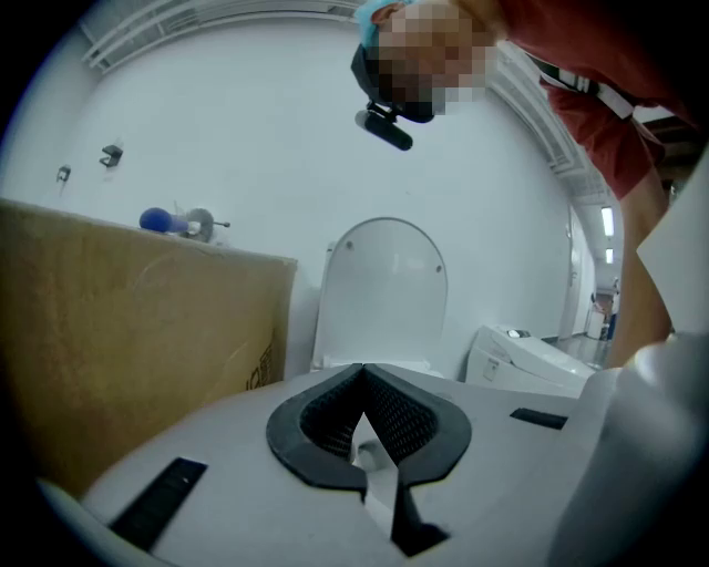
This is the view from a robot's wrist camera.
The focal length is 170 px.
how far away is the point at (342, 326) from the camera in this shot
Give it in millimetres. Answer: It's about 392 millimetres away.
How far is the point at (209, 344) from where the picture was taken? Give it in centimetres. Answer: Around 11.5 centimetres.
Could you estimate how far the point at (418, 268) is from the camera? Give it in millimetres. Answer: I'd estimate 445 millimetres.
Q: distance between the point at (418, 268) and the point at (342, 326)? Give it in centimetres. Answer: That's roughly 25.3 centimetres.
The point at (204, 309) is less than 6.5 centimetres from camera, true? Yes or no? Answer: No
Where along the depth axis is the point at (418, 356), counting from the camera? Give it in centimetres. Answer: 44.4 centimetres.
